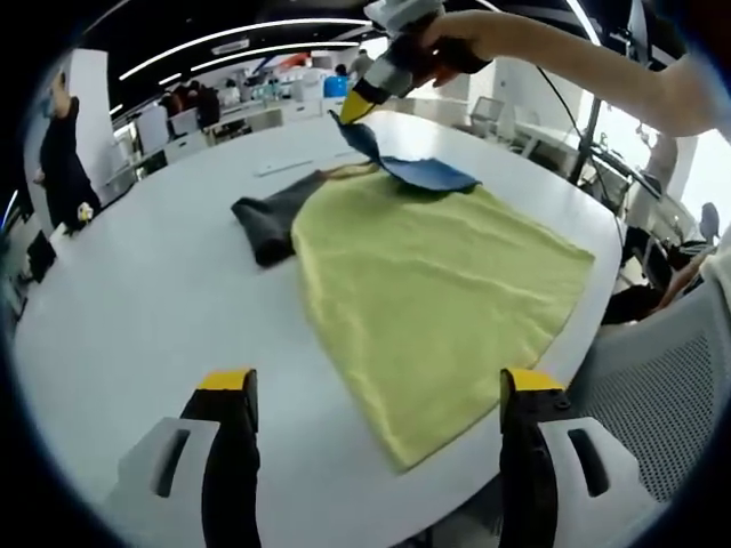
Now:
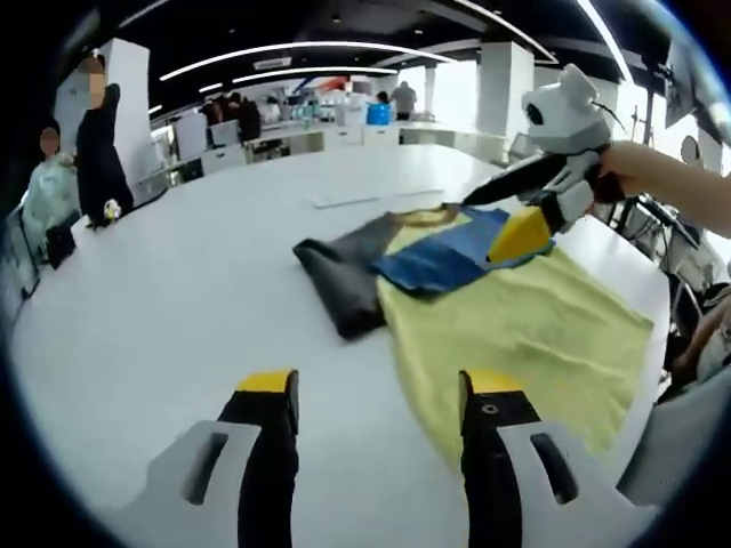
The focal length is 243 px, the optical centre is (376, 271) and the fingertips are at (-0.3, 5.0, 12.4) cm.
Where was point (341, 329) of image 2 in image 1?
[259, 261]
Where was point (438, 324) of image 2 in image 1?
[341, 252]
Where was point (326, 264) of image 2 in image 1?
[255, 215]
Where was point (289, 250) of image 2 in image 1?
[228, 209]
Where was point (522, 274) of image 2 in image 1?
[434, 208]
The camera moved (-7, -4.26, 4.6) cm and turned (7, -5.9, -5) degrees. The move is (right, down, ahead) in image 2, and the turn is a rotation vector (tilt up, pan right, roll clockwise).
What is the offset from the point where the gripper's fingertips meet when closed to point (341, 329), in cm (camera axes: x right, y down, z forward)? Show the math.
Match in image 1: (259, 261)
Lens distortion: too large to triangulate
Depth by eye ≈ 21.3 cm
Right of the camera ≈ -3.2 cm
Down from the camera ≈ 5.3 cm
From the fingertips = (right, down, depth) - fingertips = (-3.2, 5.3, 21.3) - (-0.3, 5.0, 12.4) = (-2.9, 0.3, 8.9) cm
Is that point where the fingertips would close? no
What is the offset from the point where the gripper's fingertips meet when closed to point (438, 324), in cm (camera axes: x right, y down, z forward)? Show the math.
Match in image 1: (341, 252)
Lens distortion: small
With the camera's turn undone = (341, 252) rotated by (-7, 5.9, 5) degrees = (367, 280)
Parallax in x = 367 - 438 = -71 px
Pixels from centre = 367 - 376 = -9 px
Depth = (focal length * move right - pixels from centre * move ahead) / parallax = (243 * (-7) - (-9) * 4.6) / (-71) = (-1701 - (-41.4)) / (-71) = -1659.6 / (-71) = 23.4 cm
Right of the camera ≈ 6.2 cm
Down from the camera ≈ 5.4 cm
From the fingertips = (right, down, depth) - fingertips = (6.2, 5.4, 23.4) - (-0.3, 5.0, 12.4) = (6.5, 0.4, 11.0) cm
Is that point where the fingertips would close? no
